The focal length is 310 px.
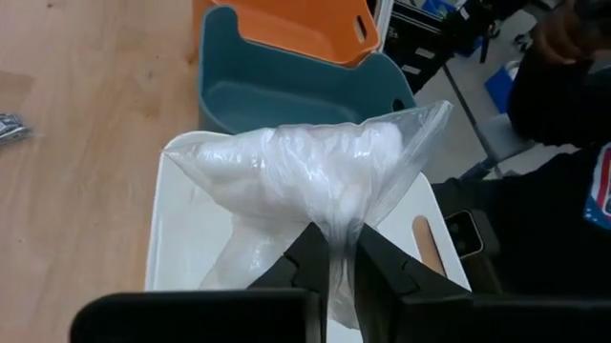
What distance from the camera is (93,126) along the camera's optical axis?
0.24m

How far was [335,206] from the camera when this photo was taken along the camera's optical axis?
0.368ft

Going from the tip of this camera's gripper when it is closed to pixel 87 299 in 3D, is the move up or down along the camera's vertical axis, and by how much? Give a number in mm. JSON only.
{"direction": "down", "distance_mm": 57}

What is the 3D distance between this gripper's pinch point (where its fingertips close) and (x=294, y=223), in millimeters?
18

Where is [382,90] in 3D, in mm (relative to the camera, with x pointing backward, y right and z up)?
(-331, 80, 91)

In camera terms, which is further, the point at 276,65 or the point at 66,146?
the point at 276,65

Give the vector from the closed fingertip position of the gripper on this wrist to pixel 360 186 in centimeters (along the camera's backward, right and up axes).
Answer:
(-0.5, 0.9, 1.5)

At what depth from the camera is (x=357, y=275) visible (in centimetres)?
8.9

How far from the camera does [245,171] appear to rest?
4.63 inches

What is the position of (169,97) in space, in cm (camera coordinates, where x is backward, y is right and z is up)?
(-28.6, -12.9, 7.2)

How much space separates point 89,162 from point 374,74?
0.28 meters

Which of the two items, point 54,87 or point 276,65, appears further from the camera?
point 276,65

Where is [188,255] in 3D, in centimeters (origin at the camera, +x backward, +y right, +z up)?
(-22.1, -8.6, -5.8)

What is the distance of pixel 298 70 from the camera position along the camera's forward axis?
1.068ft

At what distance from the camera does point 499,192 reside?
26.67 inches

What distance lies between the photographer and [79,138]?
0.768ft

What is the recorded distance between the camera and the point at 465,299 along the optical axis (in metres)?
0.04

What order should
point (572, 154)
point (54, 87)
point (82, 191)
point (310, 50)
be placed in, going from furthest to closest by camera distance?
point (572, 154), point (310, 50), point (54, 87), point (82, 191)

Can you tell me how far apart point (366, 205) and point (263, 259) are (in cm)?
4.7

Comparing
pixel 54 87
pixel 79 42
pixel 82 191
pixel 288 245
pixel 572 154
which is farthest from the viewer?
pixel 572 154

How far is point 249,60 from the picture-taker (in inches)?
12.02

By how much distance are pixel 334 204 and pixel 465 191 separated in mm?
680

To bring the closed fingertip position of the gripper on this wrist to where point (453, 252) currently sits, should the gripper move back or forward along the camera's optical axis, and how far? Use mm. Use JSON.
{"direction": "forward", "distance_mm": 113}

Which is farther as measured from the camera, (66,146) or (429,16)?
(429,16)

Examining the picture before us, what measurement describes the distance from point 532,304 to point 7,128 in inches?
11.48

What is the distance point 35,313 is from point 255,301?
213mm
